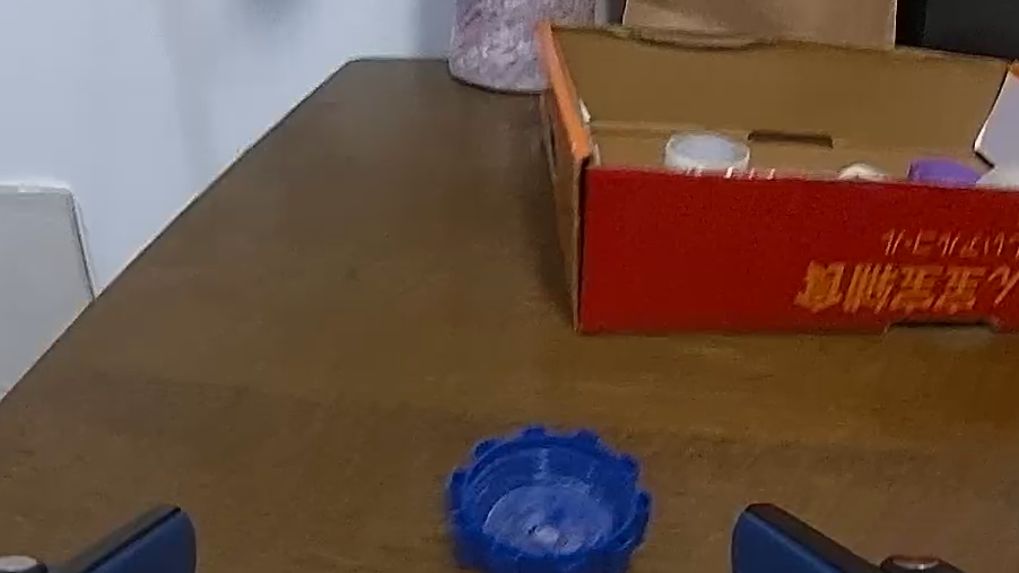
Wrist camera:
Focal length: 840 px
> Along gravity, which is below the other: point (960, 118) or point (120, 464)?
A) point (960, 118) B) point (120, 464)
B)
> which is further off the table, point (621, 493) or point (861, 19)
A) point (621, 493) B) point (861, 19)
B)
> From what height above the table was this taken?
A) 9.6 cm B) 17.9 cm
B)
